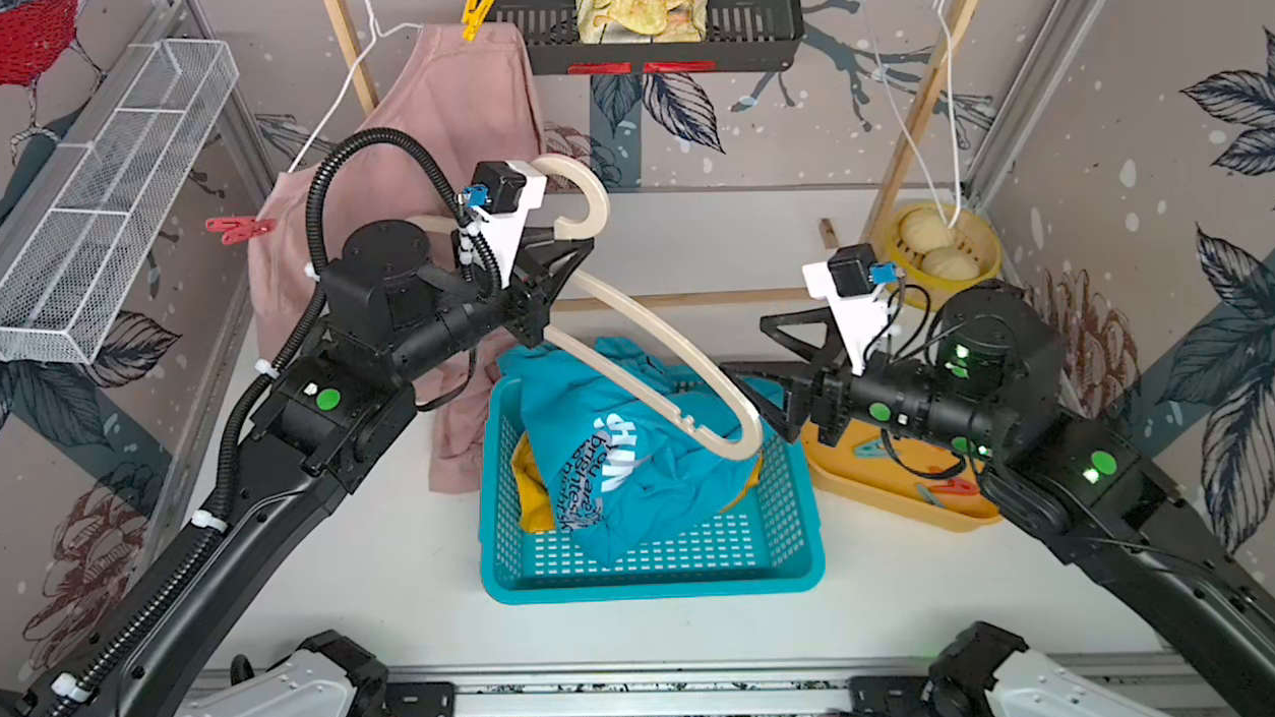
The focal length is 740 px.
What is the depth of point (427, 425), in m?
0.951
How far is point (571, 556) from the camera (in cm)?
85.9
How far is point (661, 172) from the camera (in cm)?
125.7
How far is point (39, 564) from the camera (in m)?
0.768
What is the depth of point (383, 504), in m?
0.890
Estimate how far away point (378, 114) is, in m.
0.726
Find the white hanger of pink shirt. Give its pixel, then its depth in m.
(379, 30), 0.683 m
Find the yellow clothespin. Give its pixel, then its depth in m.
(476, 9), 0.783 m
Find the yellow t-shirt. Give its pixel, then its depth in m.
(533, 478), 0.854 m
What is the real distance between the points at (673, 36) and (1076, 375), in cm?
75.0
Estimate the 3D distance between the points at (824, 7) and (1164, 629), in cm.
83.8
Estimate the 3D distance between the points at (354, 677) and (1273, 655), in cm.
64.6
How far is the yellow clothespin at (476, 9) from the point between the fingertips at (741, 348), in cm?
44.7
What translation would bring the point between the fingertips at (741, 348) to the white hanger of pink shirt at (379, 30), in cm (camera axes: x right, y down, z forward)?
-32.5, -28.9, 4.4
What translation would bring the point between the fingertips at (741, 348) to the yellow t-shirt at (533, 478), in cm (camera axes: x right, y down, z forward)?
-19.6, 17.8, 21.5
